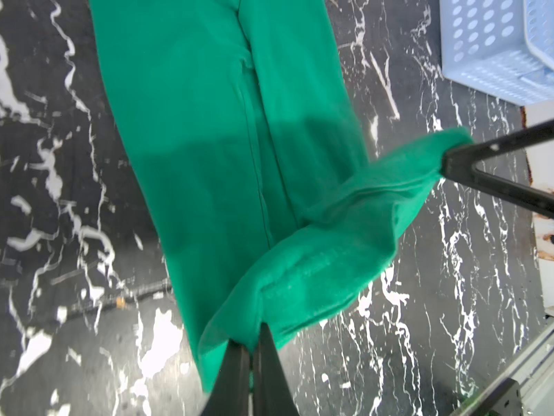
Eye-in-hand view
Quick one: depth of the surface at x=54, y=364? Approximately 13.0 cm
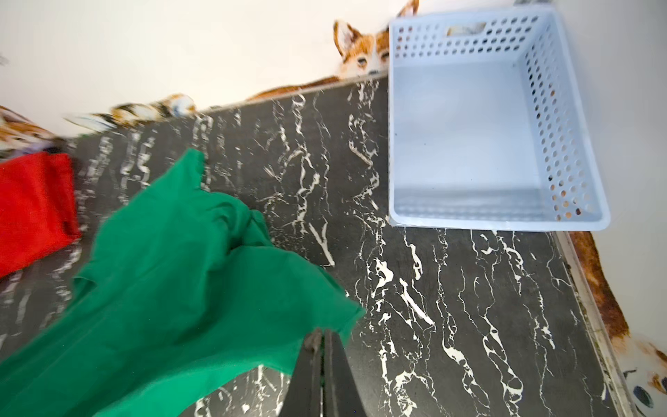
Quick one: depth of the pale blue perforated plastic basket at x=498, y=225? Approximately 29.0 cm
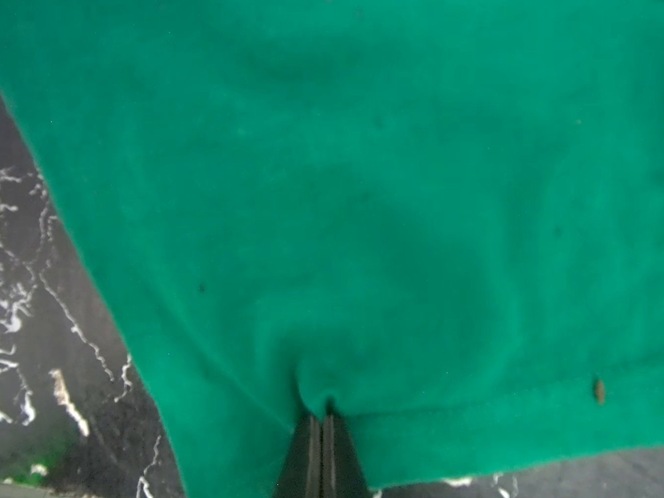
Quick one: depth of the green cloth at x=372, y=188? Approximately 8.5 cm
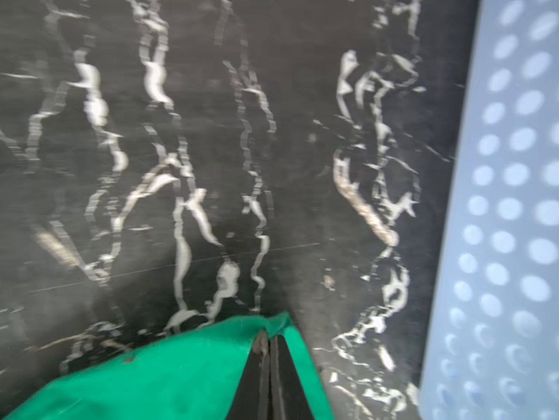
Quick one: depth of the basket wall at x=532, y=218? Approximately 10.5 cm
